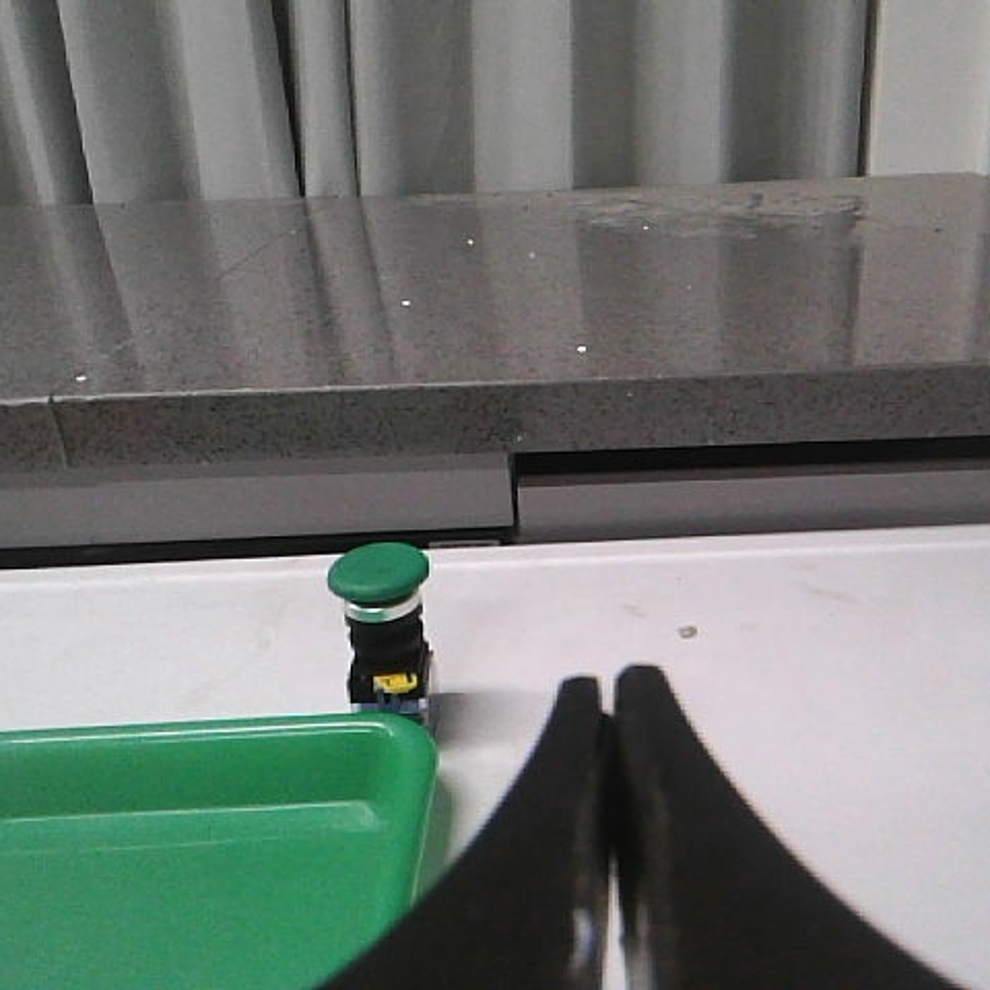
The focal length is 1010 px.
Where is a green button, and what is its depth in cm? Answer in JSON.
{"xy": [376, 572], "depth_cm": 38.5}
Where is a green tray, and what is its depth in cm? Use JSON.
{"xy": [192, 854], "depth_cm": 36.1}
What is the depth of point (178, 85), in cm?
107.0
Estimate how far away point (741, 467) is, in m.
0.551
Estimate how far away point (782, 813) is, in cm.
37.0
